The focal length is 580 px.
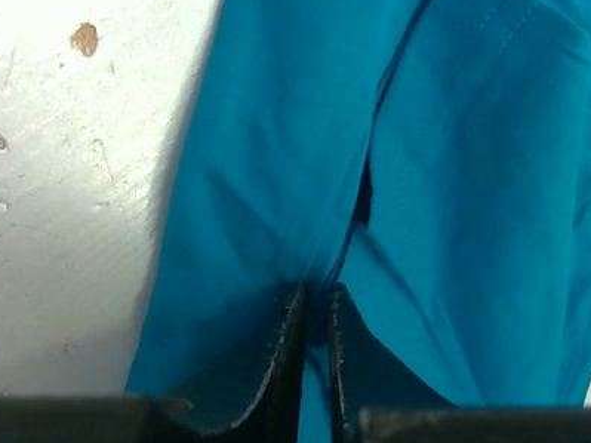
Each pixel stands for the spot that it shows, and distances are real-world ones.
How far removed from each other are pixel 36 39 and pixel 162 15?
0.075 feet

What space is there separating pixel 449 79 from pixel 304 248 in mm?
63

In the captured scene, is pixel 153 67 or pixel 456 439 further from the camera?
pixel 153 67

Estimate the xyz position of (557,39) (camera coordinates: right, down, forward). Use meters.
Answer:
(0.072, -0.050, 0.154)

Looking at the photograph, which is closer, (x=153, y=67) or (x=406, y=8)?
(x=153, y=67)

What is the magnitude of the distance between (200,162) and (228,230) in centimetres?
1.7

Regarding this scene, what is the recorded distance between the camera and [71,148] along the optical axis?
0.347 feet

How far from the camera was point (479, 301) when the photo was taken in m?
0.17

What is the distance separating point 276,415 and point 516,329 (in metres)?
0.11

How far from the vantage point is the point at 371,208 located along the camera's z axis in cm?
15.3

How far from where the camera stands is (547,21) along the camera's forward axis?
15.4 centimetres

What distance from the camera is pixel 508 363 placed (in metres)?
0.17

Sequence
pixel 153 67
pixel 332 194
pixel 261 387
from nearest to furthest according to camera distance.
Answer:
pixel 261 387 → pixel 153 67 → pixel 332 194

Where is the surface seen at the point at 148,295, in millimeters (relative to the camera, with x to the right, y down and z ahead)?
(-30, 15, 122)

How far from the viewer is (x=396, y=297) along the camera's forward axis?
0.537 feet

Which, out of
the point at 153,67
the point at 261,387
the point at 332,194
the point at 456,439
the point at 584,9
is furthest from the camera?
the point at 584,9

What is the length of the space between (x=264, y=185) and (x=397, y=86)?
49 mm

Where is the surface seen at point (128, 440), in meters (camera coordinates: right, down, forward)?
(-0.010, 0.013, 0.035)

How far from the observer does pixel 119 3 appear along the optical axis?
10.5 cm

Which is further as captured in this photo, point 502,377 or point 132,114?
point 502,377

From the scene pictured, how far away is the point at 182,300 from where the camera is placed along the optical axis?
0.13 metres

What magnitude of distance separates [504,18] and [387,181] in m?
0.06

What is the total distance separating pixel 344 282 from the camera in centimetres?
15.3
